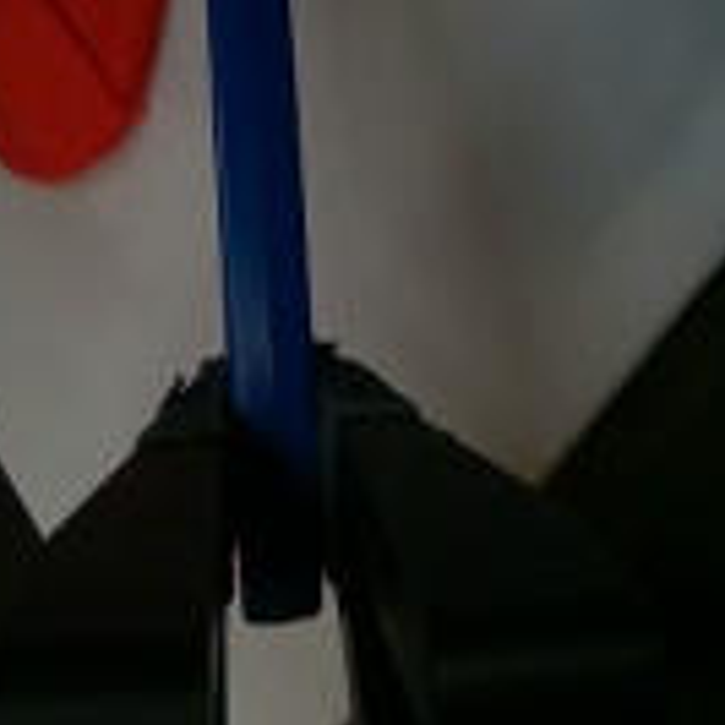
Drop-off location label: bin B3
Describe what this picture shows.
Two dark gripper fingers hold a long blue bar-shaped object over a pale surface, with part of a rounded red object in the top left corner.
the depth at the surface at [253, 351]? Give it in cm.
~12.1 cm
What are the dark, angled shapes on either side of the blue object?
Gripper fingers
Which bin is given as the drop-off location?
Bin B3
how far away is the point at [248, 95] from the camera in this shot
Give it in cm.
~12.5 cm
The surface at [340, 79] is how far from the camera? Give it in cm.
~21.3 cm
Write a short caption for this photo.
Gripper holding a blue bar
depth check: the surface at [24, 624] beyond the surface at [520, 68]? Write 1 for yes and 0 for no.
0
